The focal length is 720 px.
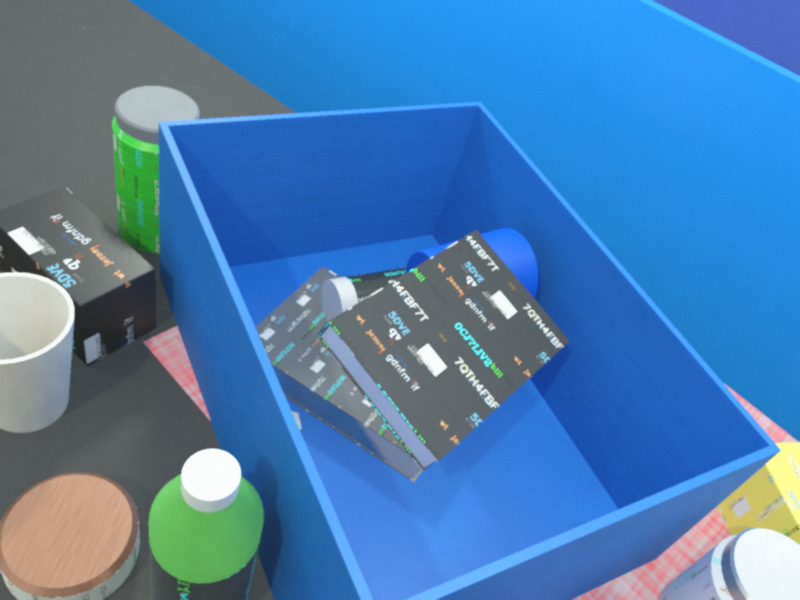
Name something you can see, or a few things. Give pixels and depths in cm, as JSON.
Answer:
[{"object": "bottle", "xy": [205, 531], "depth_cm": 38.3}, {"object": "can", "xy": [69, 539], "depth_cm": 45.9}]

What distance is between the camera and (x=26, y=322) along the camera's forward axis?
53.6 cm

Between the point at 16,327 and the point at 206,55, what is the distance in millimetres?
535

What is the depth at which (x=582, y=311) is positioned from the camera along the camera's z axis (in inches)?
23.84

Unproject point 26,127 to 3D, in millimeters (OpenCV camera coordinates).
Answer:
(-399, -184, 768)

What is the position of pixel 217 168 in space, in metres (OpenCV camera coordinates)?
(-0.153, -0.110, 0.601)

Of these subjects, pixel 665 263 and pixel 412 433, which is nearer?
pixel 412 433

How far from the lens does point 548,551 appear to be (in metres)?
0.382

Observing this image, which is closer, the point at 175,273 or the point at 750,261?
the point at 175,273

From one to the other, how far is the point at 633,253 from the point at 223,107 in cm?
62.6

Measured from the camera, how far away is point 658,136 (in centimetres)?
97.4

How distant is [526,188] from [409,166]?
124 mm

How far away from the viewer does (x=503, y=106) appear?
1095mm

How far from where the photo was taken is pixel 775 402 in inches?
41.84

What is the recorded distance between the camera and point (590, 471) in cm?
63.0

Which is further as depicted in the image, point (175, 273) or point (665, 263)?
point (665, 263)

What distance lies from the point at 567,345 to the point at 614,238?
0.512 m

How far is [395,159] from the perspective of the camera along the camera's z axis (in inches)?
27.02
